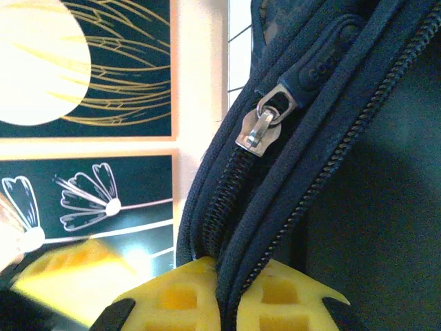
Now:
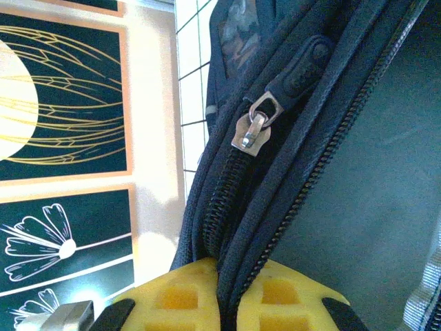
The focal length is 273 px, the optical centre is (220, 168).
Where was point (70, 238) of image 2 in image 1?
[116, 197]
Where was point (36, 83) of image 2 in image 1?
[89, 44]
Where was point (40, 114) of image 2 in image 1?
[92, 75]
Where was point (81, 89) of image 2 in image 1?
[131, 51]
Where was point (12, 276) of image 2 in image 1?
[66, 226]
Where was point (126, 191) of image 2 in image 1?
[169, 156]
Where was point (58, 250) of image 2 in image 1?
[105, 207]
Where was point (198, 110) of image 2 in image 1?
[246, 73]
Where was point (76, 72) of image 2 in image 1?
[126, 33]
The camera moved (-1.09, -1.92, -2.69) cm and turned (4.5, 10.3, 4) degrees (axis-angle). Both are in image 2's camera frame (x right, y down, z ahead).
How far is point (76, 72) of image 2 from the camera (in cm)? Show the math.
In image 1: (126, 33)
Lens distortion: small
Without the rotation = (126, 33) rotated by (-4.5, -10.3, -4) degrees = (62, 57)
Parallax in y = 57 − 72 = -15 px
Pixels from centre = 57 − 168 = -111 px
Depth = (focal length × move down − pixels from centre × move ahead) / parallax = (273 × (-1.92) − (-111) × (-2.69)) / (-15) = (-524.16 − 298.59) / (-15) = -822.75 / (-15) = 54.9 cm
